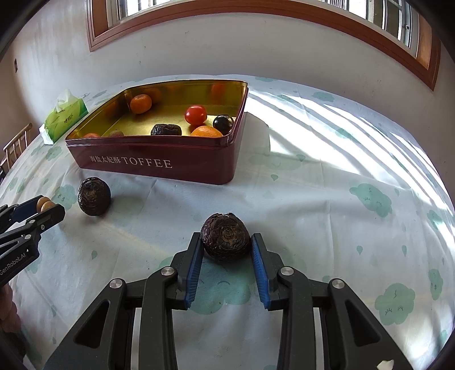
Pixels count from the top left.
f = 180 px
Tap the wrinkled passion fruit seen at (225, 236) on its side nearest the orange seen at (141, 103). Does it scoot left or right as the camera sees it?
right
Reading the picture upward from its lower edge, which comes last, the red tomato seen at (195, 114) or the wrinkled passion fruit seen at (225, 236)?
the red tomato
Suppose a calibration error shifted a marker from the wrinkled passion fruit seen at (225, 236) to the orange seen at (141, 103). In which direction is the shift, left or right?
left
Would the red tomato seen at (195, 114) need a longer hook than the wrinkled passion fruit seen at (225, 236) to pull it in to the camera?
yes
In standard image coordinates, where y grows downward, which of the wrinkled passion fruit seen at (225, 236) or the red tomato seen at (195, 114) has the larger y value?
the wrinkled passion fruit
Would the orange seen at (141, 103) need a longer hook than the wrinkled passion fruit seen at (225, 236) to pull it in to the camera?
yes
